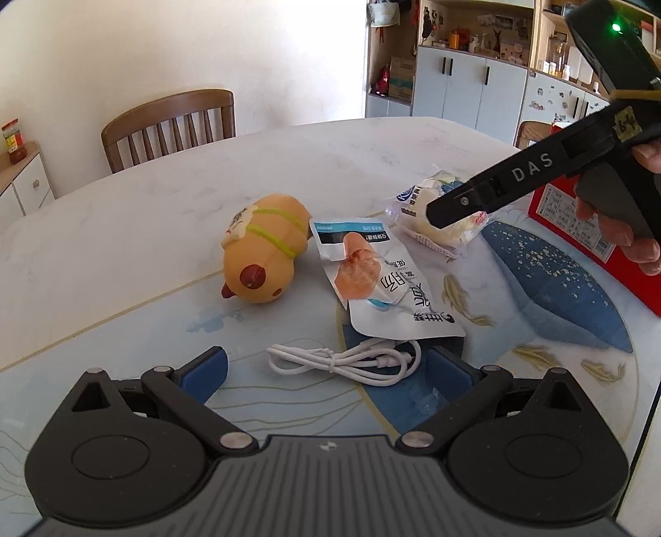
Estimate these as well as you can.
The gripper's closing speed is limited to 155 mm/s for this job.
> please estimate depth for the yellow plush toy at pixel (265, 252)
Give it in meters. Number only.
0.165
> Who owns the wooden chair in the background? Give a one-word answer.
Unknown
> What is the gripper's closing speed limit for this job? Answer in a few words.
155 mm/s
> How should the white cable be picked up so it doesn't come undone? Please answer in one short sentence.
Grip it around the middle of the bundle so the loops stay together.
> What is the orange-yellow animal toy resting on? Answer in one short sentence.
It is lying on the table next to a white and blue pouch.
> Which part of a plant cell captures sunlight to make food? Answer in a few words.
The chloroplast
